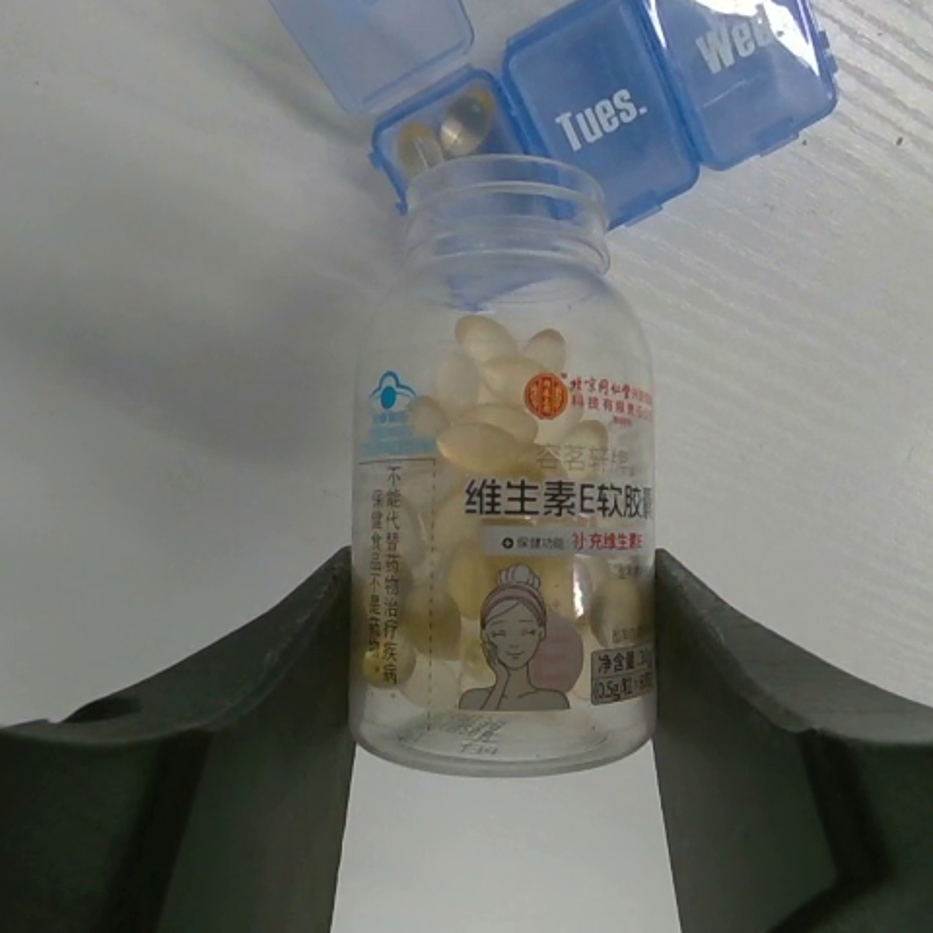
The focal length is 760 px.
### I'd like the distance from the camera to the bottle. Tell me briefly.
Somewhere near 10.5 cm.

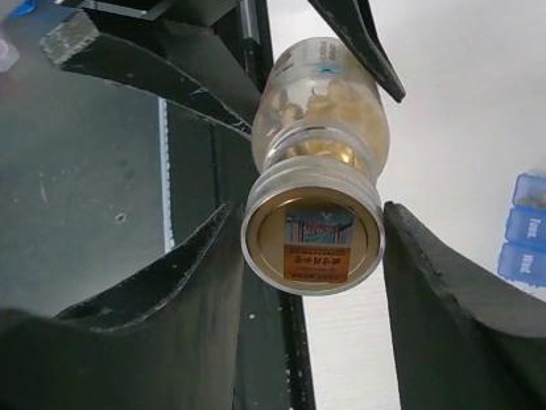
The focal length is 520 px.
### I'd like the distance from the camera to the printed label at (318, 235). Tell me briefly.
Somewhere near 13.6 cm.

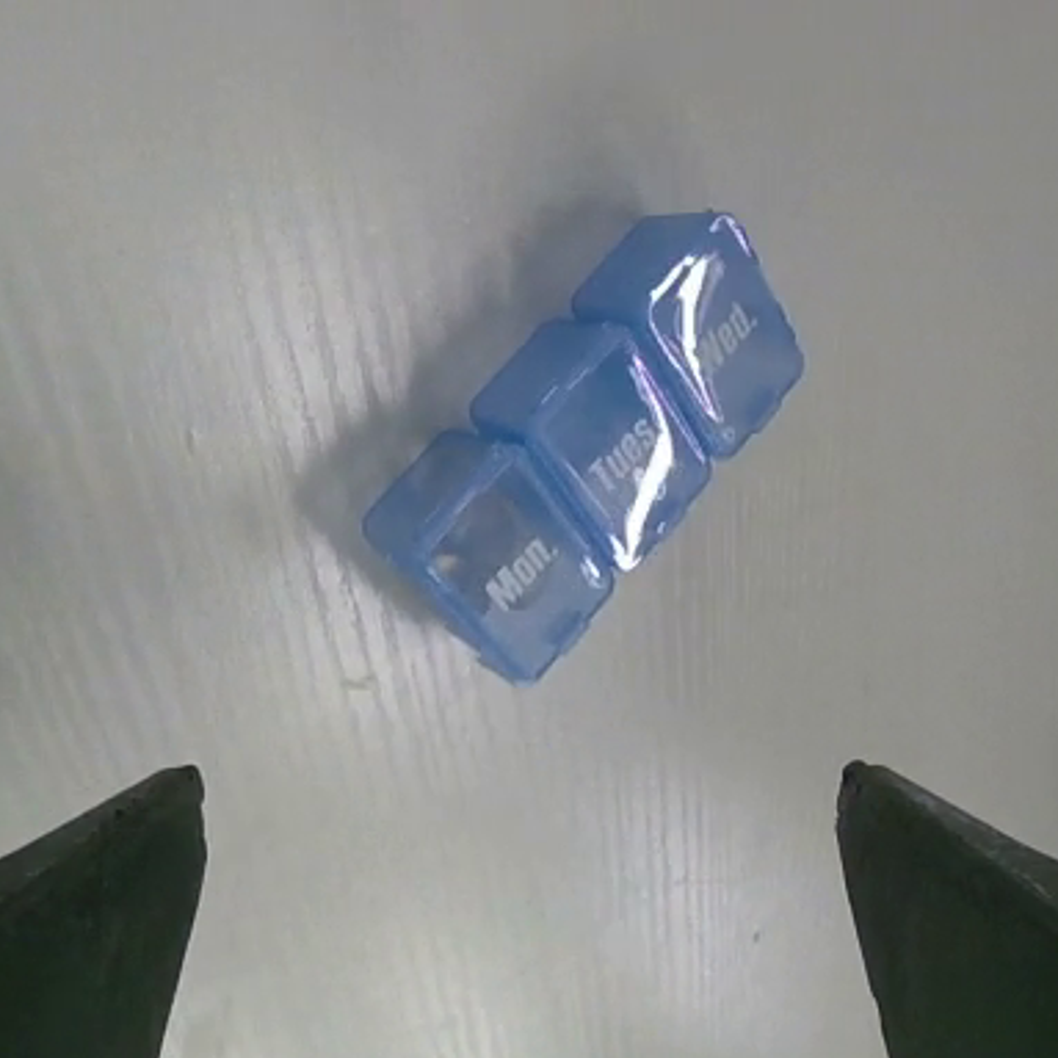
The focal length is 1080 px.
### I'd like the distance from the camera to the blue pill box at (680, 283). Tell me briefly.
Somewhere near 18.4 cm.

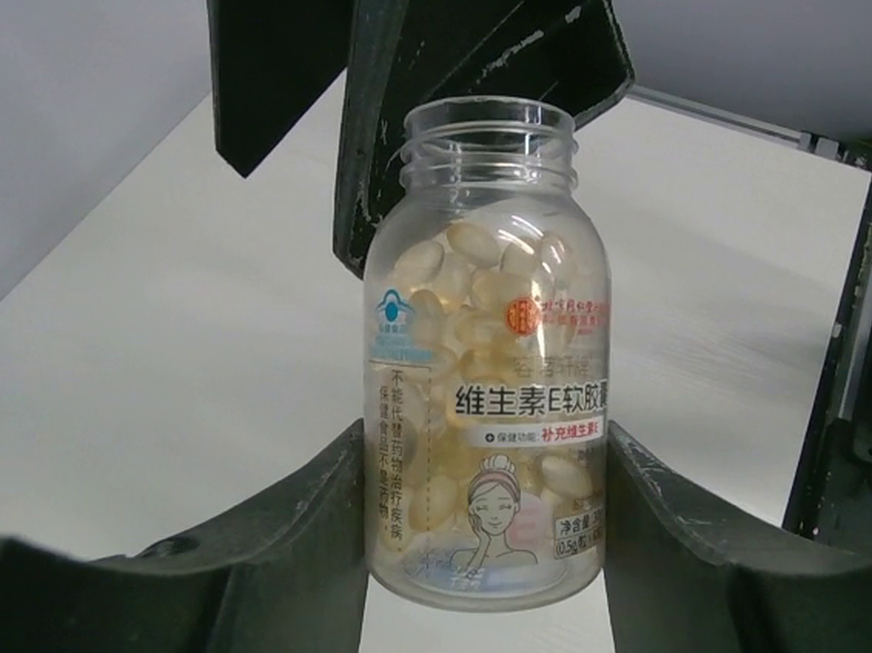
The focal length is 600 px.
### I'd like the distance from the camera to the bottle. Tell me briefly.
Somewhere near 10.9 cm.

